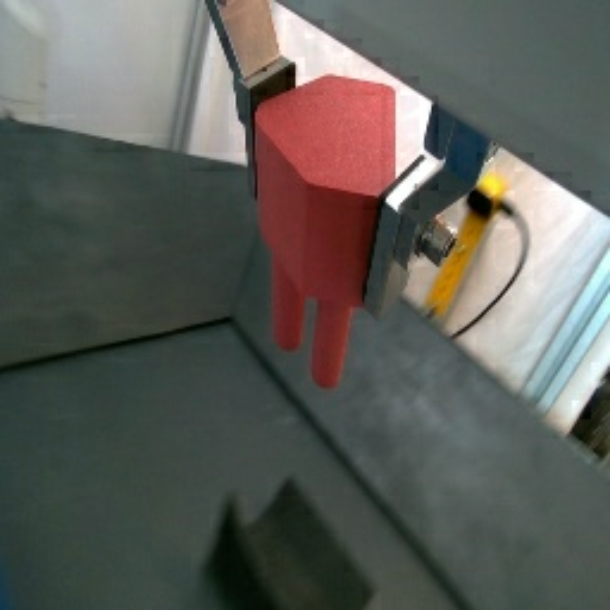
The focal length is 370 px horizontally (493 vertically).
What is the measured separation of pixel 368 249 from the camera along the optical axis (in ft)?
0.426

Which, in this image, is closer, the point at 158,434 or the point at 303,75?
the point at 158,434

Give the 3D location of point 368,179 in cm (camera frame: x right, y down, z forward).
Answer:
(2.3, -3.2, 12.4)

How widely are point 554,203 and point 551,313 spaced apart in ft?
0.394

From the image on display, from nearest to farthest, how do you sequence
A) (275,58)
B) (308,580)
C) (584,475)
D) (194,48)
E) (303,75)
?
(275,58) → (308,580) → (584,475) → (303,75) → (194,48)

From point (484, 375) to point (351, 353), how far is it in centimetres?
18.6

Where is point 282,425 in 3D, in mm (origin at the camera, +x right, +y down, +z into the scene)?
(-21, 122, 515)

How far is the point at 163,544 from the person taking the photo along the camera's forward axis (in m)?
0.340

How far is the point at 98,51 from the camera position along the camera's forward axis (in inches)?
32.44

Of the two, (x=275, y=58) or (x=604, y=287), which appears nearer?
(x=275, y=58)

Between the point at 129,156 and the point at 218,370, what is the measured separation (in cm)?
25.6

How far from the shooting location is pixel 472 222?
56.7 cm

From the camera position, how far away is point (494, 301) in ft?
1.904

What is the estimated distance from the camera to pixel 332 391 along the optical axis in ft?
1.787

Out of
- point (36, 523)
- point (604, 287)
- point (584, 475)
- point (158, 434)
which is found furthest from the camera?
point (604, 287)

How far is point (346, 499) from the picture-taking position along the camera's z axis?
46.8 centimetres

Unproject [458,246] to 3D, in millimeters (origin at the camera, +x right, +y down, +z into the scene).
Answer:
(252, -72, 583)

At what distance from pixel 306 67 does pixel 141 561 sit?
733mm

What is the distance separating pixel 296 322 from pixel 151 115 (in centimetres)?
93.0

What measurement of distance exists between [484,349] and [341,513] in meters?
0.324

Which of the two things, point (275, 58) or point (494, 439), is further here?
point (494, 439)

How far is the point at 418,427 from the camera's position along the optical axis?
50.3cm

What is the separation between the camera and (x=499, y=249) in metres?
0.588
